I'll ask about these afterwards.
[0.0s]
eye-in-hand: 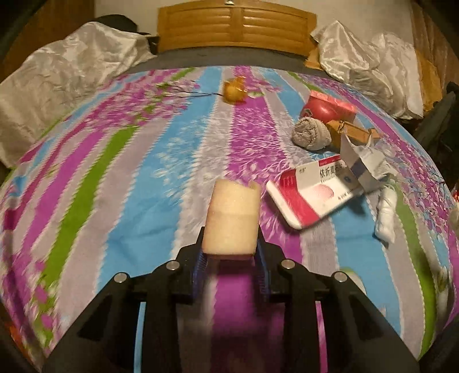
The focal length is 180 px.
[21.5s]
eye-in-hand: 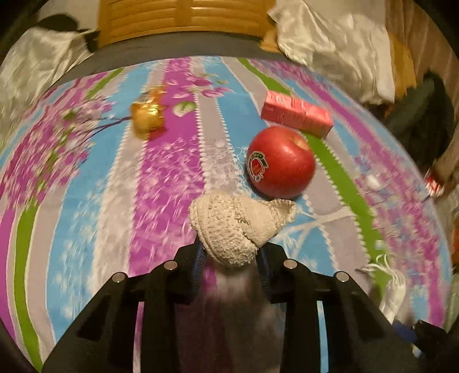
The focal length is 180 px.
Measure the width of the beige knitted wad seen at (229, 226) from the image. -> 48 mm
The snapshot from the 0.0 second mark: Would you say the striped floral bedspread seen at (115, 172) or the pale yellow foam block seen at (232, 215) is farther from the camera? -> the striped floral bedspread
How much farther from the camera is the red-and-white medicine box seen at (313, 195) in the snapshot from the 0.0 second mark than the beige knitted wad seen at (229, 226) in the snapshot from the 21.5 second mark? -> 75 mm
